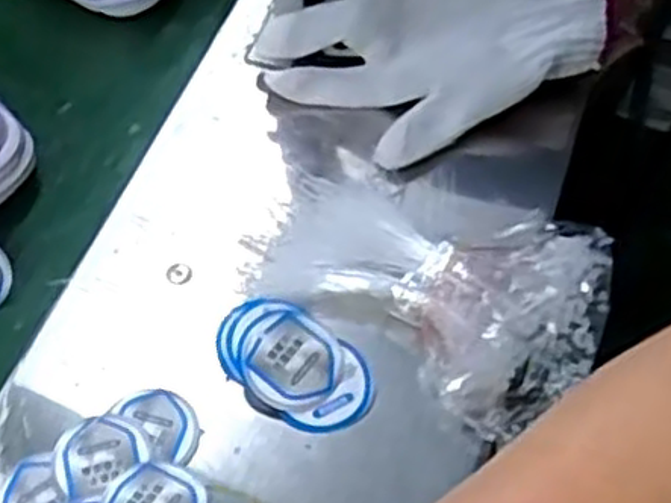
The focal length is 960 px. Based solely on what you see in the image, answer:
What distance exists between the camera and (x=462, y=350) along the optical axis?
0.47 m

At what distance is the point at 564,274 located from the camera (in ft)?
1.64

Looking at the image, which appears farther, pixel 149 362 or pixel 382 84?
pixel 382 84

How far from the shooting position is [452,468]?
1.545ft

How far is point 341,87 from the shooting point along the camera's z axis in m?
0.60

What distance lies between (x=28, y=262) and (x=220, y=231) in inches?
4.76

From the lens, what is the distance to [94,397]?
0.47 metres

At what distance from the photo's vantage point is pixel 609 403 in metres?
0.34

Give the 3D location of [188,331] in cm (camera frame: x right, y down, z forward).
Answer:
(-7.7, 4.2, 50.0)

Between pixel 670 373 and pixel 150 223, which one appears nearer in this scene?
pixel 670 373

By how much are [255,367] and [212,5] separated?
33.0cm

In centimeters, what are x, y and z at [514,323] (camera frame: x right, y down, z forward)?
(8.6, 3.5, 48.3)

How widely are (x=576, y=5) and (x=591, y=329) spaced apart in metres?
0.20

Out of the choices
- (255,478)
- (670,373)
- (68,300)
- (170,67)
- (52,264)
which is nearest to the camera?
(670,373)

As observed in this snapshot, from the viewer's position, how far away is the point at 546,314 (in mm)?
489

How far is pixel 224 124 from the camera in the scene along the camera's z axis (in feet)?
1.95

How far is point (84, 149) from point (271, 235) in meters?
0.16

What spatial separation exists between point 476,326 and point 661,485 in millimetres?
164

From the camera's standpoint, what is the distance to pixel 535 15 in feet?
1.90

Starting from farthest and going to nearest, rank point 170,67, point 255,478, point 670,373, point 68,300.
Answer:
point 170,67
point 68,300
point 255,478
point 670,373

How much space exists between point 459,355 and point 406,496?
7.2cm

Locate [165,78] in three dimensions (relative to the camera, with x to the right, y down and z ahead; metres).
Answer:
(-0.118, -0.121, 0.657)

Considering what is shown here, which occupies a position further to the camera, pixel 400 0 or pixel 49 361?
pixel 400 0
